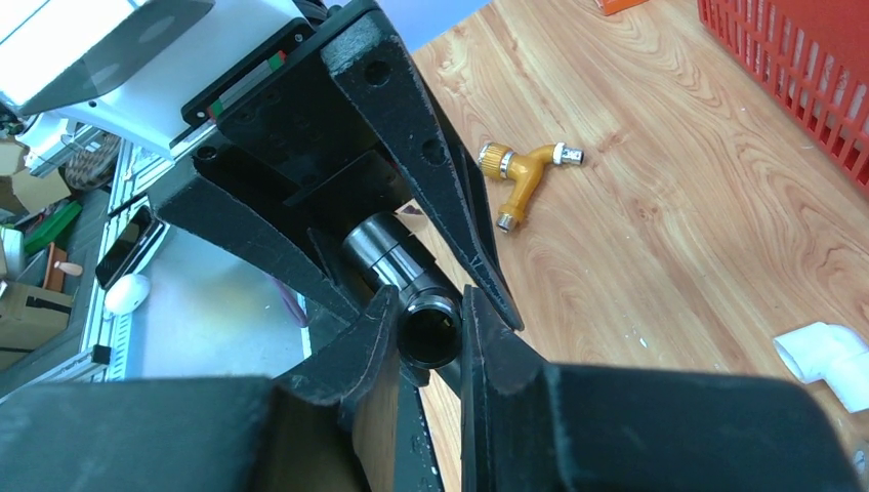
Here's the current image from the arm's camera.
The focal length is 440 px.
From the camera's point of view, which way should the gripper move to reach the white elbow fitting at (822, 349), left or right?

right

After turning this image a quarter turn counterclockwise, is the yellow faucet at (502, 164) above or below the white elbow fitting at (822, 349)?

below

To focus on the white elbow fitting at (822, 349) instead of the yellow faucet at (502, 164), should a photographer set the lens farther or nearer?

nearer

